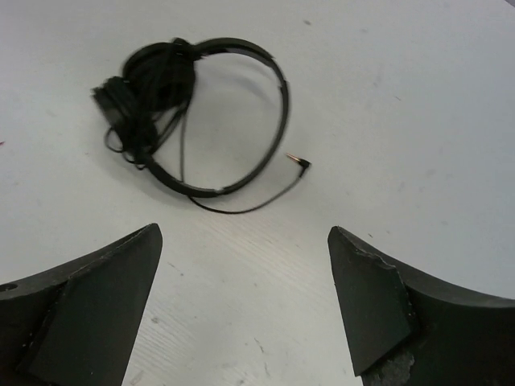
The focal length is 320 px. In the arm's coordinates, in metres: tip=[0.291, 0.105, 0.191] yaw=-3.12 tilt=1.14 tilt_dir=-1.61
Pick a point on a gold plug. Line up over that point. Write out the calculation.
Gold plug: at (299, 163)
Spot straight below the gripper: (229, 255)
Error right in the image ≈ 0.074 m
Error up in the image ≈ 0.100 m
Image right, in the arm's axes = (cos(yaw), sin(yaw)) = (cos(-3.12), sin(-3.12)) = (-1.000, -0.022)
Image up, in the arm's axes = (-sin(yaw), cos(yaw)) = (0.022, -1.000)
Move = error right × image right + error up × image up = 0.074 × (-1.000, -0.022) + 0.100 × (0.022, -1.000) = (-0.072, -0.102) m
New position = tip + move = (0.291, 0.105) + (-0.072, -0.102) = (0.219, 0.003) m
Distance to move = √((-0.072)² + (-0.102)²) = 0.125 m
Already lined up (within 0.02 m)? 0.125 ≥ 0.02, so no
